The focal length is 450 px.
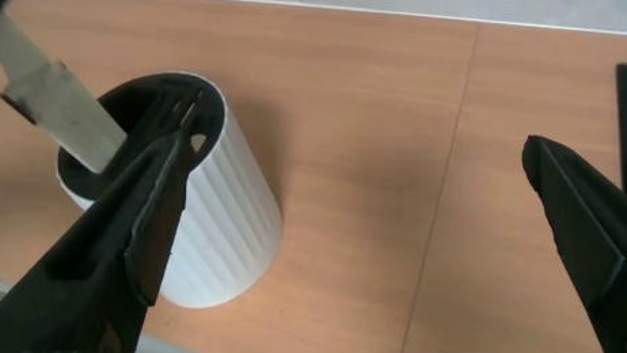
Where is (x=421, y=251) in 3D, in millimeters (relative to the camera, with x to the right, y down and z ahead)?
(114, 79, 469)

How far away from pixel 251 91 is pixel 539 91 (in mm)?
410

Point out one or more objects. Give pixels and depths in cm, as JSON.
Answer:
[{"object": "white holder", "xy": [221, 234], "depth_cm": 39.8}, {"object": "table", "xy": [371, 105], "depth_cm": 61.7}]

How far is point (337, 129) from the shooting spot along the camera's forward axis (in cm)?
59.8

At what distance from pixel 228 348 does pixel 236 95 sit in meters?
0.375

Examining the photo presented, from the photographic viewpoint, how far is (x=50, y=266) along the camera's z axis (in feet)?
0.256

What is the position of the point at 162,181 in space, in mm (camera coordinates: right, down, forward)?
(-34, 1, 101)

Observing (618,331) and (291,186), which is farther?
(291,186)

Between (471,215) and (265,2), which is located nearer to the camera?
(471,215)

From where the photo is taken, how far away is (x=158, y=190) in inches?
3.88

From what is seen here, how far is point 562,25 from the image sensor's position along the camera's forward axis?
25.41 inches

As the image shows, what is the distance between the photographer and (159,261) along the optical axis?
3.92 inches

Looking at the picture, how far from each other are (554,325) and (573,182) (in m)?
0.369

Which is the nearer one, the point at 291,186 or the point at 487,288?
the point at 487,288

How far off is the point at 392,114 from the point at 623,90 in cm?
29.9

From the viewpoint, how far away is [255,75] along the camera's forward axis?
2.296 feet

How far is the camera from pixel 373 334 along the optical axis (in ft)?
1.397

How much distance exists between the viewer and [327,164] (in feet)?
1.844
